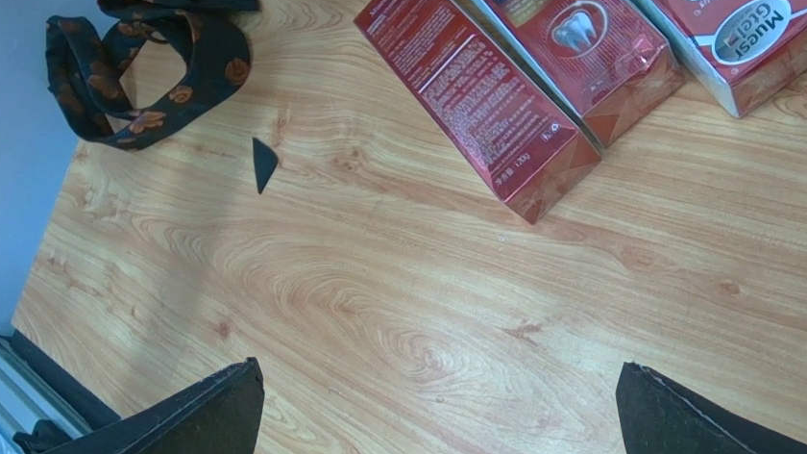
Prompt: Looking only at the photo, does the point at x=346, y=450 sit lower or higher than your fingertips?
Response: lower

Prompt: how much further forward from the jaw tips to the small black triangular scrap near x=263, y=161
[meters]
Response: 0.337 meters

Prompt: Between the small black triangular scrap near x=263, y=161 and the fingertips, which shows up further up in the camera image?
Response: the small black triangular scrap near x=263, y=161

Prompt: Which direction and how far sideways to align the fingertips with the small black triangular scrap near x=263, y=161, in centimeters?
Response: left 14.5 centimeters

